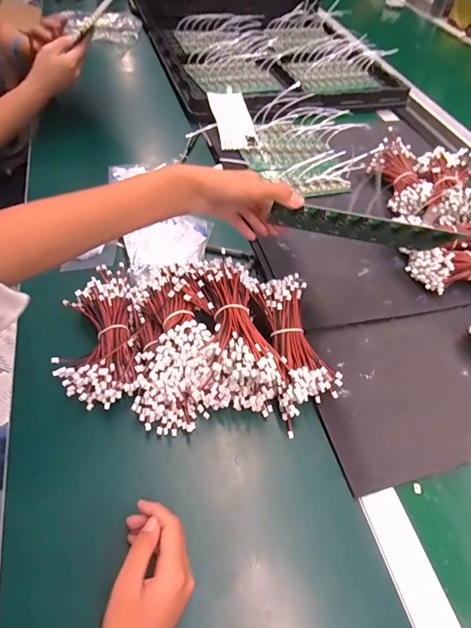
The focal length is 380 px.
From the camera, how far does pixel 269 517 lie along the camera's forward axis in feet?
1.303

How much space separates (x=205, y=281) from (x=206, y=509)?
250 millimetres

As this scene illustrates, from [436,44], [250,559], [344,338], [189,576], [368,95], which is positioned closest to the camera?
[189,576]

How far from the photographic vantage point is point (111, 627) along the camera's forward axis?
281 millimetres

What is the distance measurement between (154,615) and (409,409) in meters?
0.341

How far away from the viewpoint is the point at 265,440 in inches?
16.97

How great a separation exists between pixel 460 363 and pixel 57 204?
0.508m

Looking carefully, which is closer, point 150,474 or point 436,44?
point 150,474

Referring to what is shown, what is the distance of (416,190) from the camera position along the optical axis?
25.06 inches

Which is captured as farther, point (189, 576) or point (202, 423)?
point (202, 423)

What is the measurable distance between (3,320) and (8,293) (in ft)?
0.079

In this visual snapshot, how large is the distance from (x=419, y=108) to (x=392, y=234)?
0.729m

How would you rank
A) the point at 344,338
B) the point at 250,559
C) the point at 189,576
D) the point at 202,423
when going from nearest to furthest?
1. the point at 189,576
2. the point at 250,559
3. the point at 202,423
4. the point at 344,338

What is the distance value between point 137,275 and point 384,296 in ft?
1.147

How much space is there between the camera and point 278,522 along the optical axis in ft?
1.295

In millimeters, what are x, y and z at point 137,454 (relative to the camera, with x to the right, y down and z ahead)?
(-106, 152, 410)

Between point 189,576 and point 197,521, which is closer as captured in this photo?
point 189,576

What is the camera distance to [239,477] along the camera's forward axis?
0.416m

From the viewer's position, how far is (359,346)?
0.497 metres

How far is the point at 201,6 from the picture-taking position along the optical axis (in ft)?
3.567

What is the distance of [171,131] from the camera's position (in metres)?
1.120

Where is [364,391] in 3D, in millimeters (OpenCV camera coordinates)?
(158, 94, 463)

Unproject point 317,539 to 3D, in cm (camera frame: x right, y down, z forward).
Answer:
(8.3, 22.8, 38.3)
